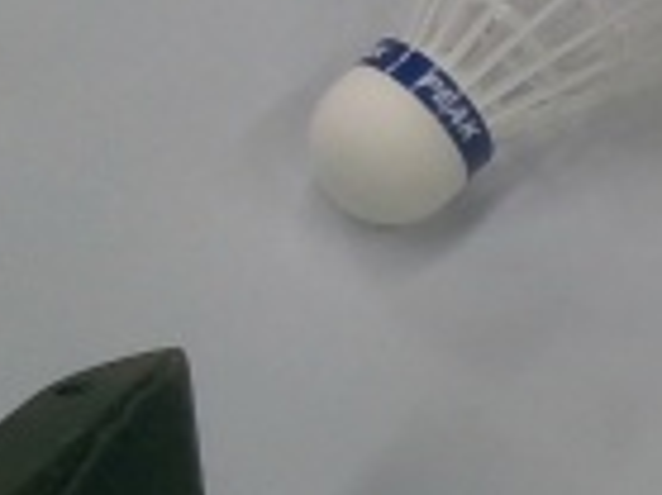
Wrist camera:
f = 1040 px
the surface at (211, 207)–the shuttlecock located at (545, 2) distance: 6.3 centimetres.
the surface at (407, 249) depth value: 17.4 centimetres.
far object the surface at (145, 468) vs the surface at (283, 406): The surface at (283, 406).
